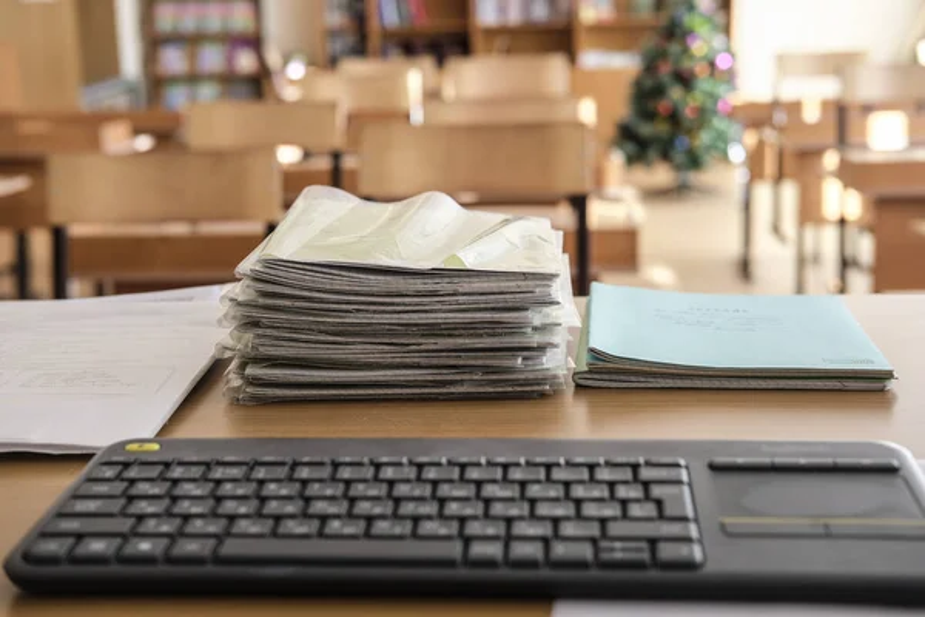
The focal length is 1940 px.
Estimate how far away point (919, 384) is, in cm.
119.7
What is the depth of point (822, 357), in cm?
121.7
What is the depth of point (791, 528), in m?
0.95
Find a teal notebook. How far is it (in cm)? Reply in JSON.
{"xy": [723, 341], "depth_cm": 125.4}
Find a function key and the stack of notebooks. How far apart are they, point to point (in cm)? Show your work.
Function key: at (868, 465), depth ≈ 100.9 cm
Stack of notebooks: at (400, 304), depth ≈ 117.6 cm
Gap across the image ≈ 26.3 cm
Depth gap = 117.6 - 100.9 = 16.7 cm
Total distance = sqrt(gap across the image^2 + depth gap^2) = sqrt(26.3^2 + 16.7^2) = 31.2 cm
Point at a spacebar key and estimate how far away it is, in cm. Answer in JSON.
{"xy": [339, 551], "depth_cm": 94.2}
